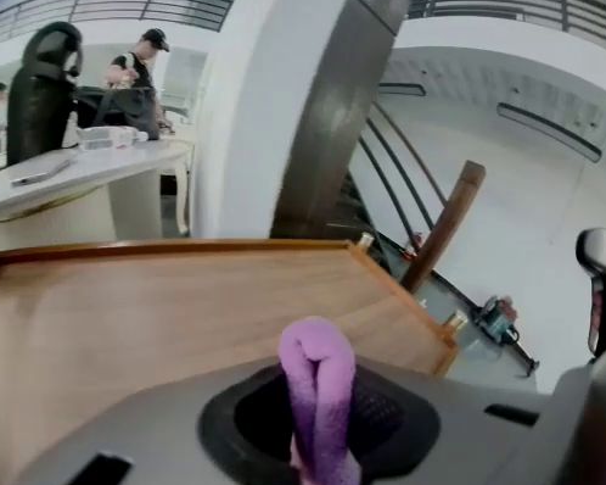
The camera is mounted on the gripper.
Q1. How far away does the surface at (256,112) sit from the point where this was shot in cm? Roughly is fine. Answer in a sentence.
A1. In camera coordinates, the surface at (256,112) has a depth of 25 cm.

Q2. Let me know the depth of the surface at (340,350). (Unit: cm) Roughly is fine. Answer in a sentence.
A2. The surface at (340,350) sits 7 cm from the camera.

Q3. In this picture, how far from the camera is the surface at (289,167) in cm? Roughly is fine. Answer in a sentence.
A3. From where the picture was taken, the surface at (289,167) is about 33 cm away.

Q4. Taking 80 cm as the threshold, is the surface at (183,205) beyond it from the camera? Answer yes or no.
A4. yes

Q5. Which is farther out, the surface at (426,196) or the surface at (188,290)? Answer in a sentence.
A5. Of the surface at (426,196) and the surface at (188,290), the one sitting further away is the surface at (426,196).

